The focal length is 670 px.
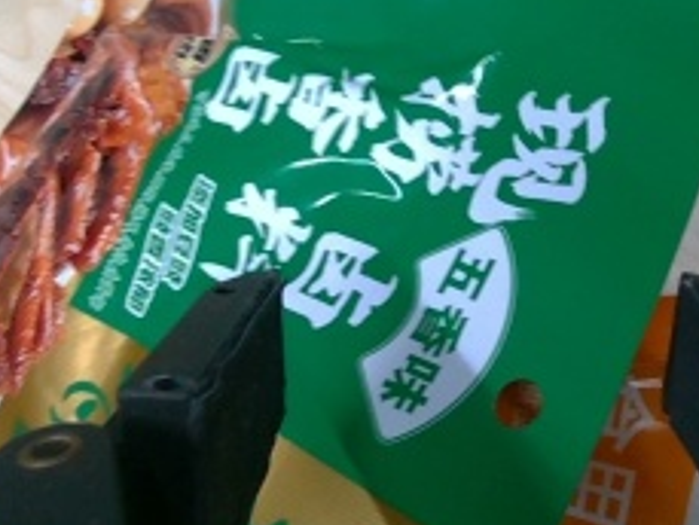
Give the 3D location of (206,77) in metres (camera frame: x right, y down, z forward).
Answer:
(-0.036, -0.047, 0.171)

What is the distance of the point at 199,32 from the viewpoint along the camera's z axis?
183 mm

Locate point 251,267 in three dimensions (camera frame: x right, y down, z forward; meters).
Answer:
(-0.020, 0.001, 0.143)

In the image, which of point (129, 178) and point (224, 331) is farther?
point (129, 178)

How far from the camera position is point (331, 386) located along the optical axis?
11.0cm

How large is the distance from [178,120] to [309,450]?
0.099 meters

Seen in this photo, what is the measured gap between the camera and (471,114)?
127 millimetres

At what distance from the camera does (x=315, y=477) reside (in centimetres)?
10.9

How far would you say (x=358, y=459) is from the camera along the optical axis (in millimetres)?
116

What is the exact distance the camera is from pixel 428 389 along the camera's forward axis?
0.376 feet

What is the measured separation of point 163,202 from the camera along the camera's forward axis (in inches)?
6.42

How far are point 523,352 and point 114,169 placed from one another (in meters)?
0.122

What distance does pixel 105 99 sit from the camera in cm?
19.6

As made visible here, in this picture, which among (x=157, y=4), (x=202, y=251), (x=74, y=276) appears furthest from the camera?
(x=157, y=4)

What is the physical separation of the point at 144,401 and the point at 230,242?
83 mm

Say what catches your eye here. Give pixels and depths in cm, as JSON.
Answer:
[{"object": "green snack pouch", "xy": [407, 279], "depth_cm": 12.3}]

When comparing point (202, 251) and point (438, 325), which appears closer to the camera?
point (438, 325)

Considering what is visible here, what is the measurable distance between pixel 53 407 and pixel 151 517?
0.106 metres
